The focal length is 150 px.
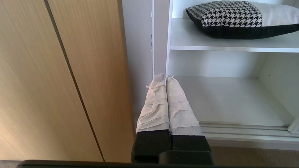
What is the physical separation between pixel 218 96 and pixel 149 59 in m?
0.703

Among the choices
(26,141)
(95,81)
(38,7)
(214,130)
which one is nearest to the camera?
(38,7)

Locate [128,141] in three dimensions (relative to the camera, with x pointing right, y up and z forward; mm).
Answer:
(-84, -217, 595)

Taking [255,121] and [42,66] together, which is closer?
[42,66]

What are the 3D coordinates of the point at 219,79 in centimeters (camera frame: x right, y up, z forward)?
(52.7, 5.3, 116.3)

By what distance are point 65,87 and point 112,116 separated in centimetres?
16.7

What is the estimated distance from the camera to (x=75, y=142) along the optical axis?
0.598 m

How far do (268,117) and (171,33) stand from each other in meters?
0.758

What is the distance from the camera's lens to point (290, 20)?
1.845ft

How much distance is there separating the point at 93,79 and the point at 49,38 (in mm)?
135

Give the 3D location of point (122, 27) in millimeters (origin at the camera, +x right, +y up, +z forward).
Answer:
(-63, 136, 355)

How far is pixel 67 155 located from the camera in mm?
661

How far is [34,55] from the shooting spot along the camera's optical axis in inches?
14.37

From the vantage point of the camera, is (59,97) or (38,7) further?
(59,97)

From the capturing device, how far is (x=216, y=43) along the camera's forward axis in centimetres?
63.4

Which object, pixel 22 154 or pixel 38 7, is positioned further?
pixel 22 154

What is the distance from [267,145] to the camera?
83.7cm

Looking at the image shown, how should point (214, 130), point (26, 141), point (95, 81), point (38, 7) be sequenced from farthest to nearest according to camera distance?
point (214, 130), point (26, 141), point (95, 81), point (38, 7)

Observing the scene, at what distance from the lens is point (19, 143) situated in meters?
0.614

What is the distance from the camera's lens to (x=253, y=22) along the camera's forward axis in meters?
0.577

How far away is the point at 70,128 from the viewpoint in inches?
21.29

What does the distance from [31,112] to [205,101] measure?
0.903m

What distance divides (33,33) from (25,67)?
0.108 meters
